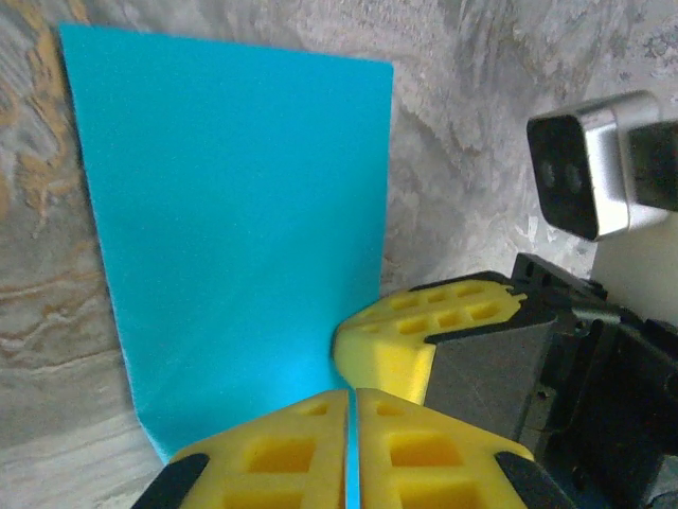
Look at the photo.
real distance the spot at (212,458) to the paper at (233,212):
5.8cm
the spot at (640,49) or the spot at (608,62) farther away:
the spot at (640,49)
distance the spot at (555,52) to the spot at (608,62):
17.8cm
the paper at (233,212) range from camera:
10.2cm
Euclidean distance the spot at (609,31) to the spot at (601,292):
32.5cm
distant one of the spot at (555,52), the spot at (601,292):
the spot at (555,52)
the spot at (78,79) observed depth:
7.0cm
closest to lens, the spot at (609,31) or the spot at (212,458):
the spot at (212,458)
